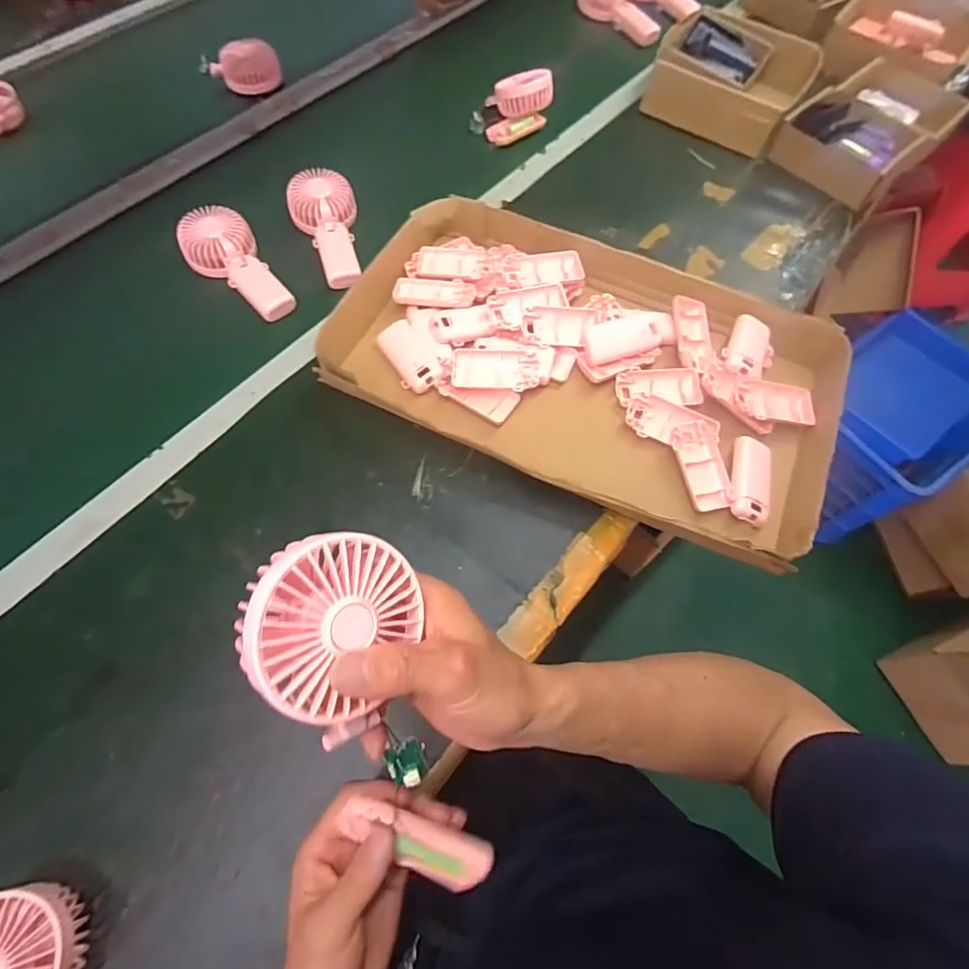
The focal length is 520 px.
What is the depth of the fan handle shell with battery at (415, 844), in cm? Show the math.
Edge pixels: (344, 806), (487, 875)
Physical size ~ 9.9 cm
Apparent size = sqrt((487 - 344)**2 + (875 - 806)**2) = 159 px
Distance = focal length * physical size / apparent size = 520 * 9.9 / 159 = 32.4 cm
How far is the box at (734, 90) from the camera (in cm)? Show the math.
Edge pixels: (662, 39), (806, 96)
Physical size ~ 24.1 cm
Apparent size = sqrt((806 - 662)**2 + (96 - 39)**2) = 155 px
Distance = focal length * physical size / apparent size = 520 * 24.1 / 155 = 80.9 cm
